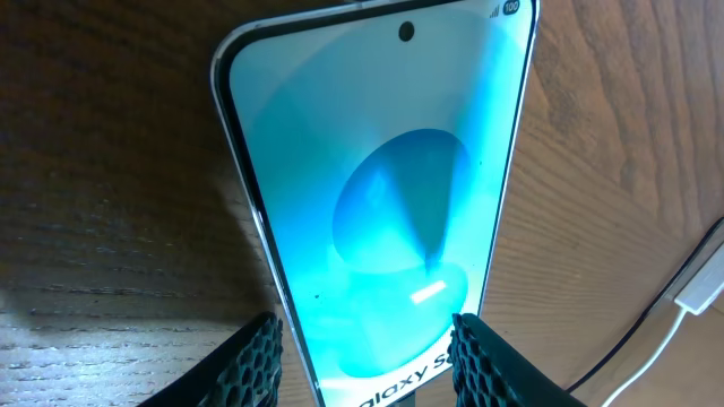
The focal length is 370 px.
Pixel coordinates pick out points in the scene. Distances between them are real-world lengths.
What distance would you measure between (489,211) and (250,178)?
72 mm

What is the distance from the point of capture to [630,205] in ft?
0.657

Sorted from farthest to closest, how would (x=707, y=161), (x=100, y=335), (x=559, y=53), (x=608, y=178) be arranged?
(x=707, y=161)
(x=608, y=178)
(x=559, y=53)
(x=100, y=335)

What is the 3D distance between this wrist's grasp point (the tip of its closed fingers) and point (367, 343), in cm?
2.2

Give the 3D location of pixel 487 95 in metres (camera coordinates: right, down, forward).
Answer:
(0.028, -0.025, 0.083)

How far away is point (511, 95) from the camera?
0.087m

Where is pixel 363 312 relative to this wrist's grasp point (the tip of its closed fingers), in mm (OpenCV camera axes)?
(1, -3, 10)

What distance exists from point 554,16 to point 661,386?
0.990 meters

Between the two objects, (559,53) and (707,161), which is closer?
(559,53)

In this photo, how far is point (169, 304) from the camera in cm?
7.9

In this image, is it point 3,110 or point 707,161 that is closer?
point 3,110

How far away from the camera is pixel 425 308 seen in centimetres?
12.1

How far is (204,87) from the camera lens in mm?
61

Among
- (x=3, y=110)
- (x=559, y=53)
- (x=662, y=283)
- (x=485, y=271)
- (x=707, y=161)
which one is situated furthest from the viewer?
(x=662, y=283)

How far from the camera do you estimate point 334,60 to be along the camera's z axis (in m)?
0.061

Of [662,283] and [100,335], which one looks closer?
[100,335]

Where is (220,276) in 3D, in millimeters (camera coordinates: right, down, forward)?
(-33, 16, 82)

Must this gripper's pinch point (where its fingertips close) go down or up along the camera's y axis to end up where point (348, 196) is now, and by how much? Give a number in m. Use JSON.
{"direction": "up", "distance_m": 0.035}

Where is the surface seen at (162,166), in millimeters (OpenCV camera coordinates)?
(-35, -7, 64)

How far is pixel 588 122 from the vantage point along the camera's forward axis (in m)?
0.133

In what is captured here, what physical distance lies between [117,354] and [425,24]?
0.092 m

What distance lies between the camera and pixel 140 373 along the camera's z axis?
3.32 inches

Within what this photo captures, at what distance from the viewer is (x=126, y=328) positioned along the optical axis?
0.076m

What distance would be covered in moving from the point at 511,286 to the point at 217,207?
14.3 cm

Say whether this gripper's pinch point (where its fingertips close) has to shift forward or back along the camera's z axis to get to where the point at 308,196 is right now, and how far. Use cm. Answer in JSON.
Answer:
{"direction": "back", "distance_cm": 2.2}

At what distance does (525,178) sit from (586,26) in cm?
4.9

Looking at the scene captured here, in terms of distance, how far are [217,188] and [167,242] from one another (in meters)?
0.015
